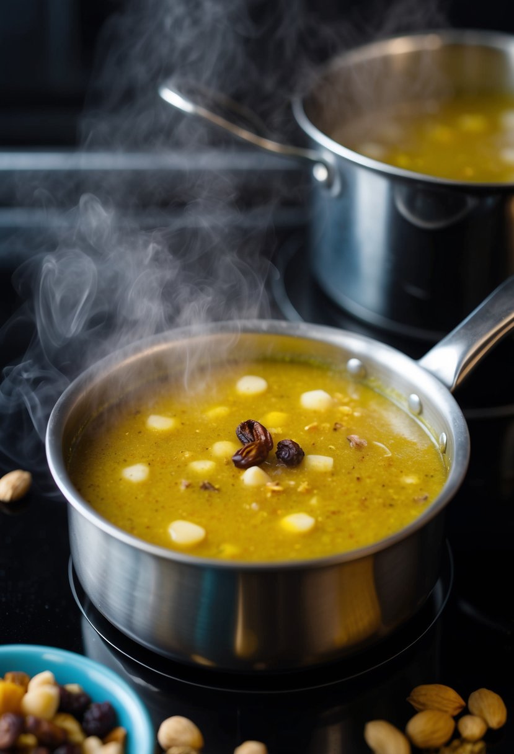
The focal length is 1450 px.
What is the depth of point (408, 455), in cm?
63.7
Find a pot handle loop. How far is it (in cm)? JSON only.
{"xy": [241, 130], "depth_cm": 76.4}
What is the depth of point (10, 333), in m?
0.79
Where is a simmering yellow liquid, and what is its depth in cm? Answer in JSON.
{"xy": [216, 494], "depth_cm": 61.0}
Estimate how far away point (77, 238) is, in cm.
85.9
